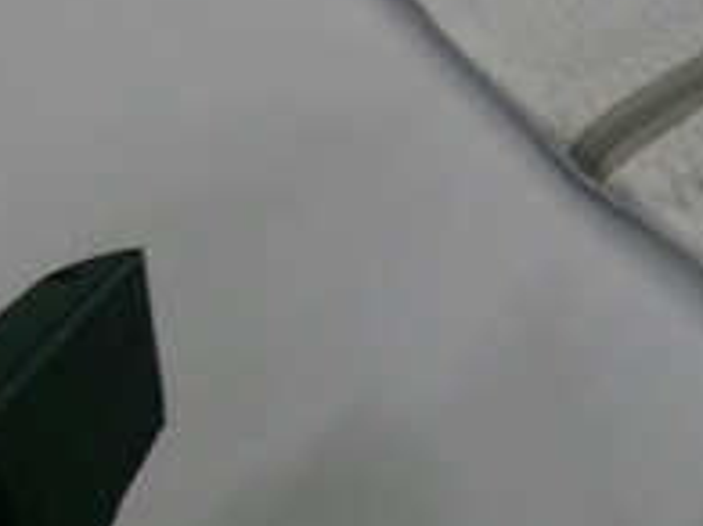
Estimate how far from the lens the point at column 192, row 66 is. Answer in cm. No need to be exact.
19cm
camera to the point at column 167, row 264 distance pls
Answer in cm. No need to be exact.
16cm
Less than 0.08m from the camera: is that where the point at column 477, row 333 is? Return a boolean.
false
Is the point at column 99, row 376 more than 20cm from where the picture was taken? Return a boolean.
false
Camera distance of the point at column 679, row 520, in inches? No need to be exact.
5in
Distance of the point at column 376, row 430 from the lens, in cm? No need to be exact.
14cm
